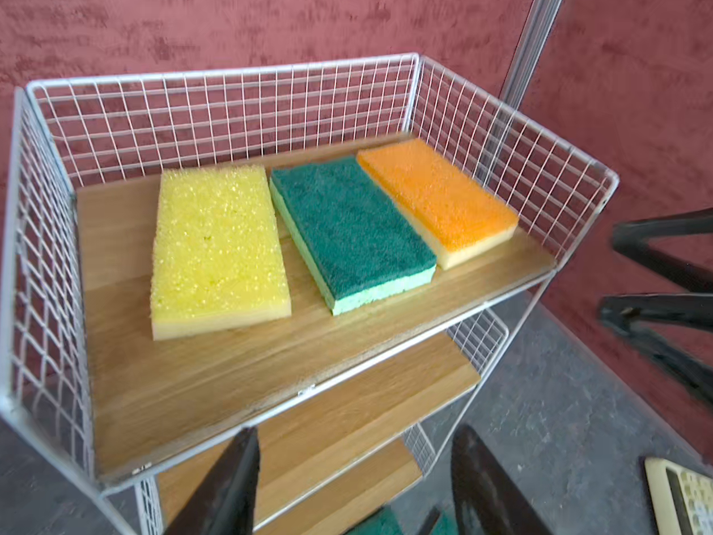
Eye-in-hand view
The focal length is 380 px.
Forward distance along the gripper's pointing direction, fingertips to the top tier seen at (x=192, y=381)? Reply in plain English.
The forward offset of the top tier seen at (x=192, y=381) from the gripper's fingertips along the approach axis is 0.070 meters.

Measure the sideways offset of the top tier seen at (x=192, y=381) from the jaws. Reply in plain English.
Compared with the fingertips, the top tier seen at (x=192, y=381) sits off to the side by 0.074 meters left.

